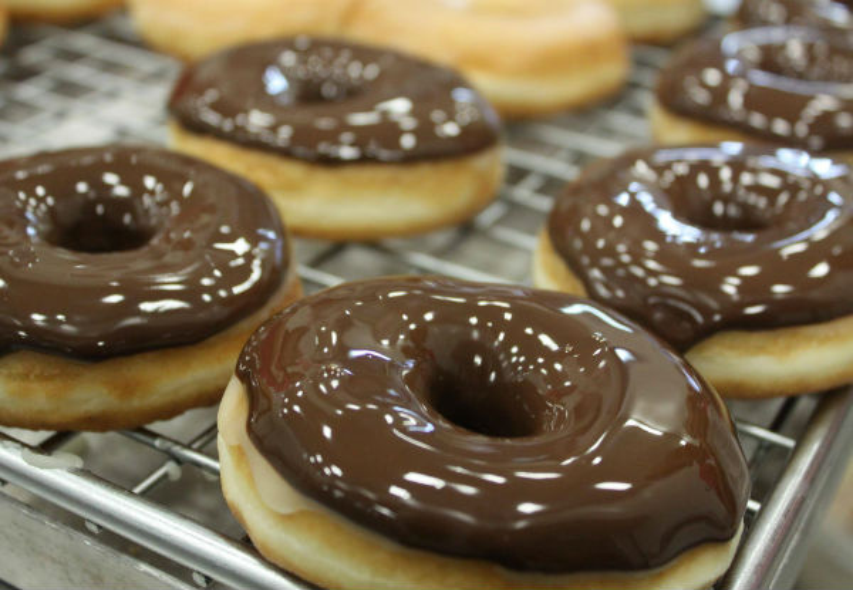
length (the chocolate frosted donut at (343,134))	0.090 m
